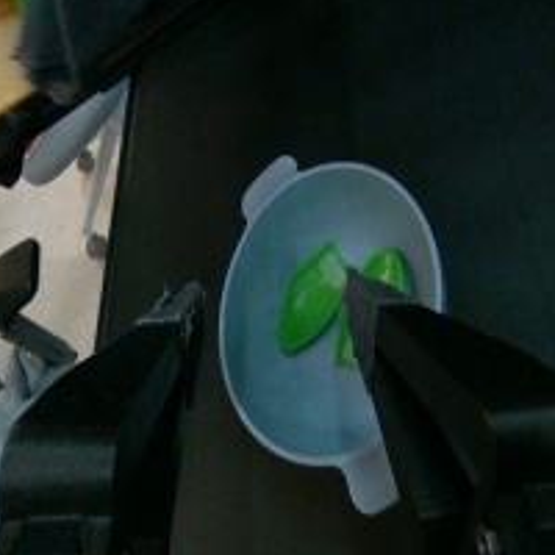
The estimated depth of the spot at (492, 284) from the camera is 9.3 inches.
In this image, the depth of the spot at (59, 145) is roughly 44.5 inches.
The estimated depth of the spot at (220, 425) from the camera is 11.4 inches.
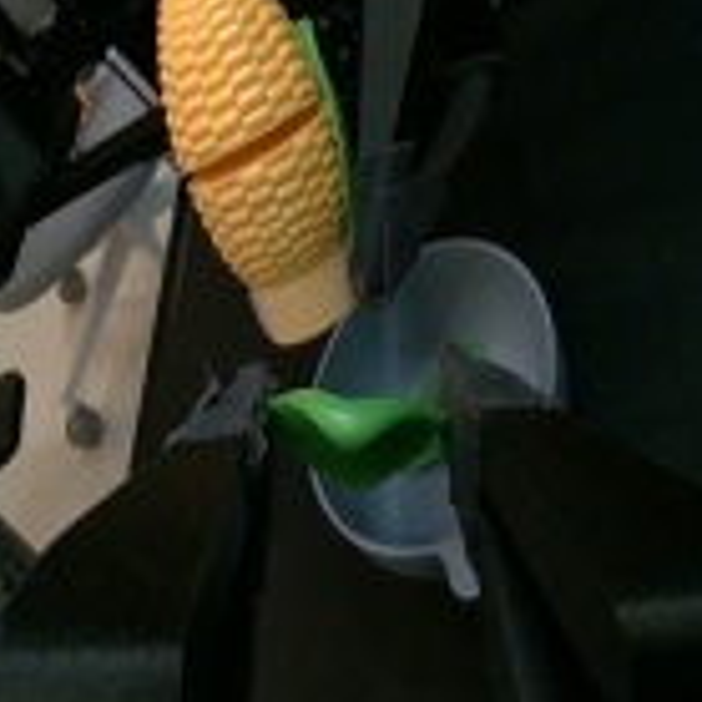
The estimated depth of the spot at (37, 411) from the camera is 71.1 inches.
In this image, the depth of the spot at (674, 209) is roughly 15.5 inches.
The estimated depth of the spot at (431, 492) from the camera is 15.1 inches.
